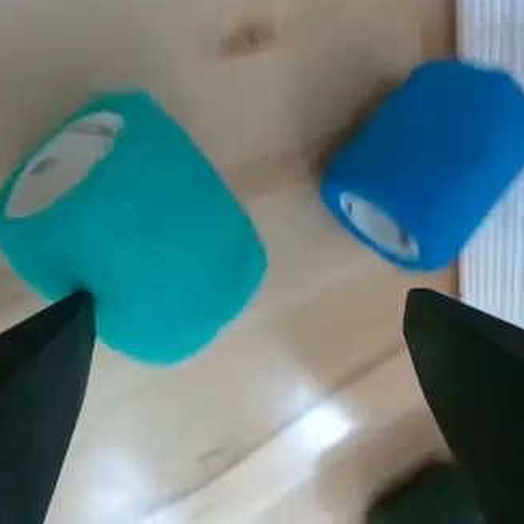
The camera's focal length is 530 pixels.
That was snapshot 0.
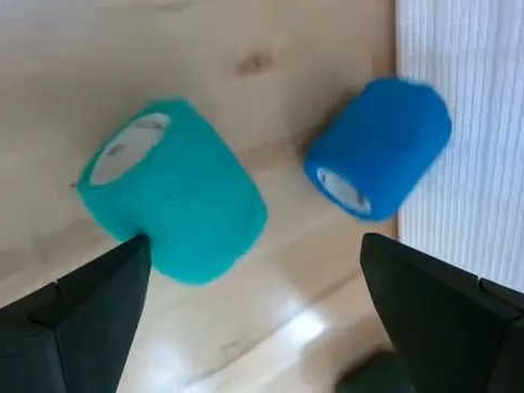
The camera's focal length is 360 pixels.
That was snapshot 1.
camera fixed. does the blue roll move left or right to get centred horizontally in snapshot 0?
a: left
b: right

a

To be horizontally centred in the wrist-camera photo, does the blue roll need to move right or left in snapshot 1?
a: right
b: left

b

